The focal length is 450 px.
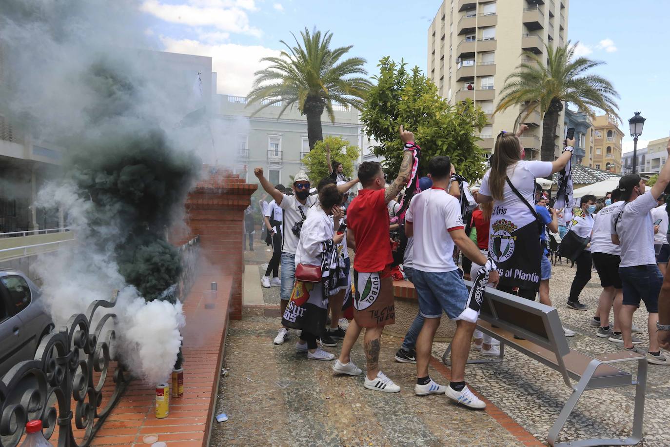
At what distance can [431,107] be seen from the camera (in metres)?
8.83

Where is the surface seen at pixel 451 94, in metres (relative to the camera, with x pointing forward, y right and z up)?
(47.91, 12.43, 13.72)

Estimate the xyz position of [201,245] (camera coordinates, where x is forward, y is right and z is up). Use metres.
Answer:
(5.66, -1.68, -0.27)

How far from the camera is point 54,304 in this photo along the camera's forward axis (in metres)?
2.96

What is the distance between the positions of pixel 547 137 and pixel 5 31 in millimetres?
25572

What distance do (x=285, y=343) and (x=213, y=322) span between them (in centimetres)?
98

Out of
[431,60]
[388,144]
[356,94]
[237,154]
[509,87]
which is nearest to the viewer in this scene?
[237,154]

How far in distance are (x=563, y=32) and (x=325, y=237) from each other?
5853cm

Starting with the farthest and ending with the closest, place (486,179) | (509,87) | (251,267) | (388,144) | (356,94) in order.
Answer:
1. (509,87)
2. (356,94)
3. (251,267)
4. (388,144)
5. (486,179)

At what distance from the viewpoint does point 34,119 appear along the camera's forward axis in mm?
3207

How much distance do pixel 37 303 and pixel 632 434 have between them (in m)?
5.31

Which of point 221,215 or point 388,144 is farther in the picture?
point 388,144

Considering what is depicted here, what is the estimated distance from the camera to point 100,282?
2.93 metres

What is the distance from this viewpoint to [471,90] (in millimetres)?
45844

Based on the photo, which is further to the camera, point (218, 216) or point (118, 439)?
point (218, 216)

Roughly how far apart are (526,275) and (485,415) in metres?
1.24

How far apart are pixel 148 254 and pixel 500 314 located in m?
2.89

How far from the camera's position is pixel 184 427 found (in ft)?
8.38

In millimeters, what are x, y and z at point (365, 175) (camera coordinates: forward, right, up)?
(4012, 272, 428)

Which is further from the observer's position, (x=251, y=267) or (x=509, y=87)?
(x=509, y=87)

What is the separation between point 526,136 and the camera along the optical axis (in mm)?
44625

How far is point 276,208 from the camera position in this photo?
8.61 meters

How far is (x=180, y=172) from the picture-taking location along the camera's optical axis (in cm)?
359
